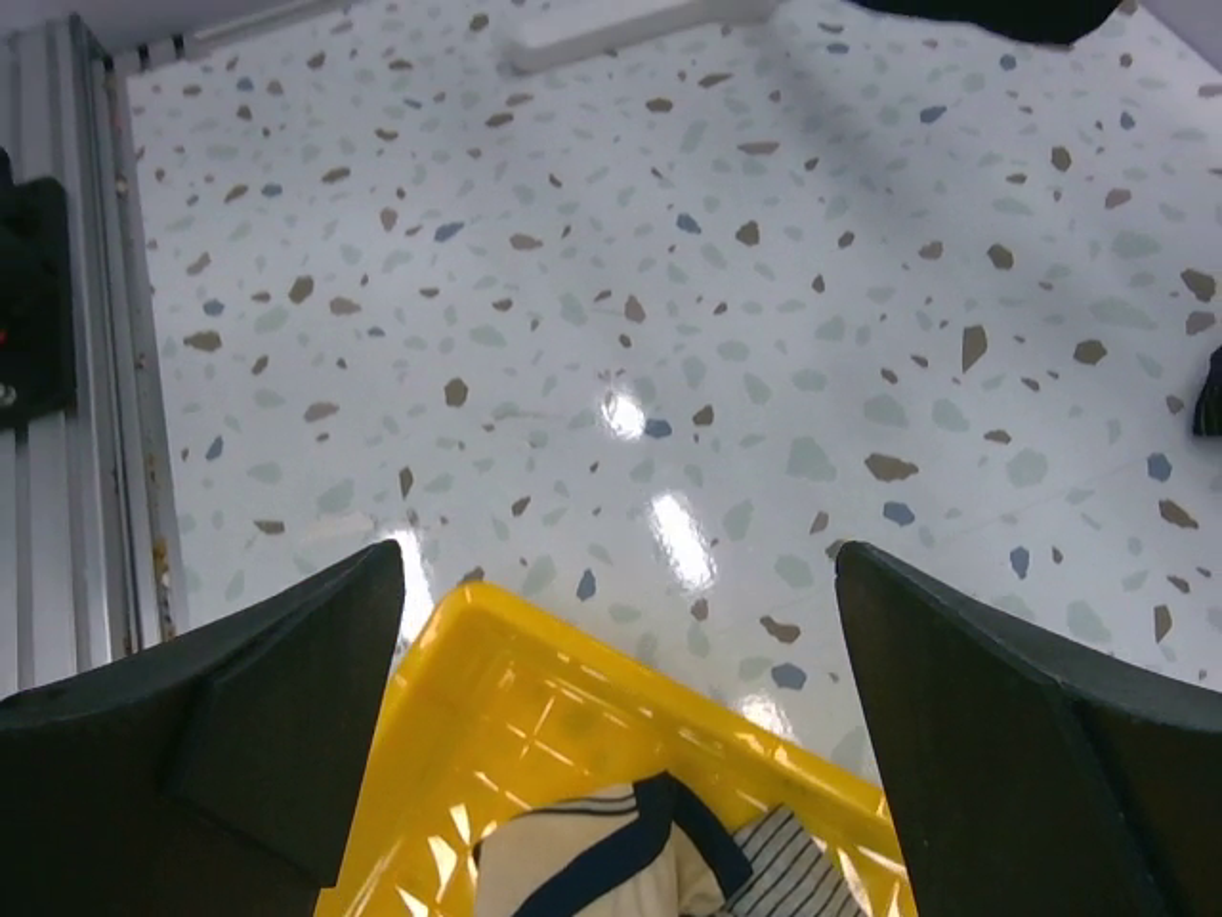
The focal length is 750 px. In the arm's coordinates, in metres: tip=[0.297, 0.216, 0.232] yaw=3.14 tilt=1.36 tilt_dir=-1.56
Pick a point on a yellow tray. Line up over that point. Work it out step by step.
Yellow tray: pixel (554, 707)
Going straight down, the gripper lands at: (656, 707)
Gap right in the picture: about -0.049 m
Gap up in the picture: about 0.010 m
Picture right, in the arm's axes = (cos(yaw), sin(yaw)) = (cos(3.14), sin(3.14)) = (-1.000, 0.002)
Picture up, in the arm's axes = (-sin(yaw), cos(yaw)) = (-0.002, -1.000)
Move = gap right * picture right + gap up * picture up = -0.049 * (-1.000, 0.002) + 0.010 * (-0.002, -1.000) = (0.049, -0.010) m
New position = tip + move = (0.297, 0.216) + (0.049, -0.010) = (0.346, 0.206) m
Distance to move = sqrt(0.049^2 + (-0.010)^2) = 0.050 m
Lined up to begin with (within 0.02 m)? 0.050 >= 0.02, so no
